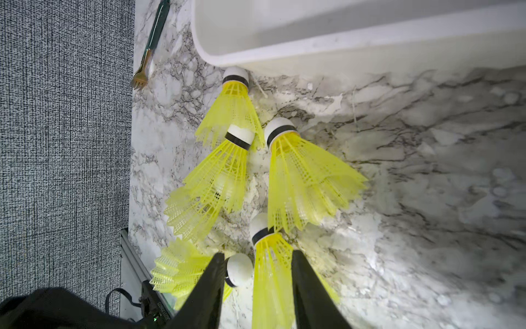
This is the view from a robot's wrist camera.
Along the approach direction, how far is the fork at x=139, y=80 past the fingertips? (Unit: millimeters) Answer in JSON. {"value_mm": 355}
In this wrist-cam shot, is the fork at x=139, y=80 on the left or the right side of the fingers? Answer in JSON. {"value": "left"}
